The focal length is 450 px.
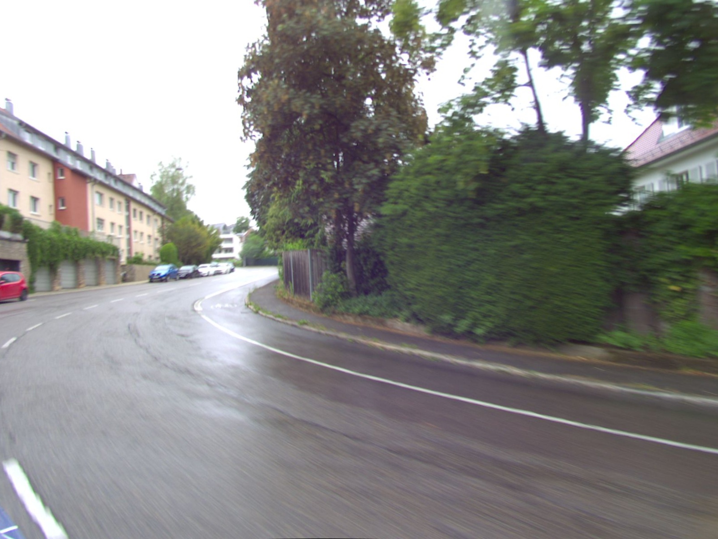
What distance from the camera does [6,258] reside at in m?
24.4

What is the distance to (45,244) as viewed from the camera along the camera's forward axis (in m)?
27.4

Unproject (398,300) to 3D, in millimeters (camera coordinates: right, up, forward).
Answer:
(940, -730, 10976)

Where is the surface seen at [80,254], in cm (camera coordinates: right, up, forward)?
(-2044, 104, 3142)

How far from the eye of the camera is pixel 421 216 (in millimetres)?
9817

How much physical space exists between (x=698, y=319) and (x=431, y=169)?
5.39m

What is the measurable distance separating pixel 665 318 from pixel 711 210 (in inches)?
76.0

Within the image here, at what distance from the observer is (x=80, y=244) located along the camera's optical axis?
31.4m

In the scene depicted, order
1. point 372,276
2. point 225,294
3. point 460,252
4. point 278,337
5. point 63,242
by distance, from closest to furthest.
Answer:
point 460,252, point 278,337, point 372,276, point 225,294, point 63,242

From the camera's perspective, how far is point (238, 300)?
20639 millimetres

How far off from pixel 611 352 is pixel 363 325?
5.89m

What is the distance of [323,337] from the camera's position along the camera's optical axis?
10.9 m

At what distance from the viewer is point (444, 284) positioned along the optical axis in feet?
31.4

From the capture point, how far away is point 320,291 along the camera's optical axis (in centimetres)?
1536

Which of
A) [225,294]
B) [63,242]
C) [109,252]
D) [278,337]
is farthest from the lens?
[109,252]

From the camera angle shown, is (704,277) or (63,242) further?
(63,242)

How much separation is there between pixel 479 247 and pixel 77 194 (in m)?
41.3

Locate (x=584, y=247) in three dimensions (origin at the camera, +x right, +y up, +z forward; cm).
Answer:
(378, 36, 782)

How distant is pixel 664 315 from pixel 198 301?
1752 cm

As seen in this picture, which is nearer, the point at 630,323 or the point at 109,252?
the point at 630,323

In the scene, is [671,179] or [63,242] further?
[63,242]

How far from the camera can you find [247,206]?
39.2m

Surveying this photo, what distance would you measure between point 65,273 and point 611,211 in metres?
34.1
